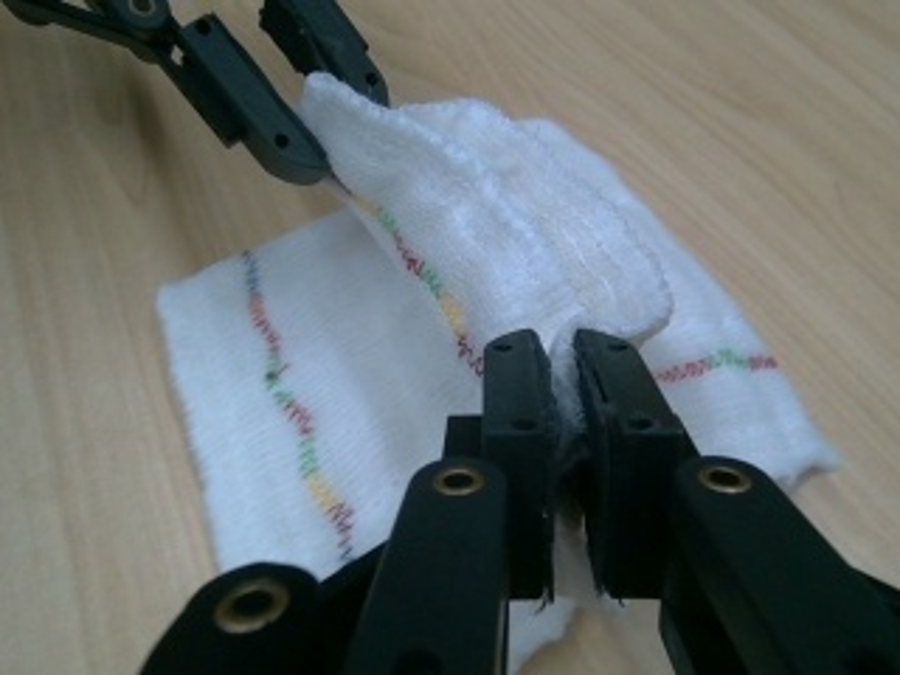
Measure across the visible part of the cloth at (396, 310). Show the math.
Physical size: about 16.3 cm
Endpoints: (171, 356), (684, 253)
Size in pixels = sqrt((684 - 171)^2 + (356 - 253)^2) = 523 px
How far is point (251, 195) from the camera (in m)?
0.218
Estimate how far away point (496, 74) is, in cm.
25.9
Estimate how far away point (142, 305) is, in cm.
19.1
